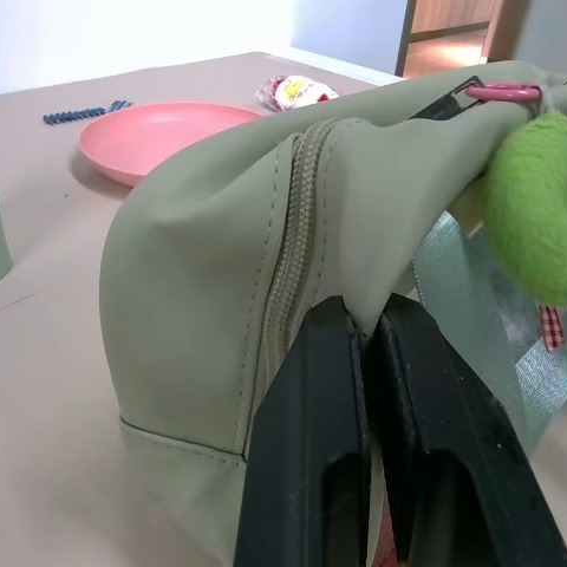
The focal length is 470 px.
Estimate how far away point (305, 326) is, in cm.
7.6
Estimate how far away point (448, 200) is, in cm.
9.5
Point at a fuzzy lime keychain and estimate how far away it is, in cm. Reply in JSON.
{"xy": [545, 239], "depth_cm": 9.7}
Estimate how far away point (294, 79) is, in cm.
60.5
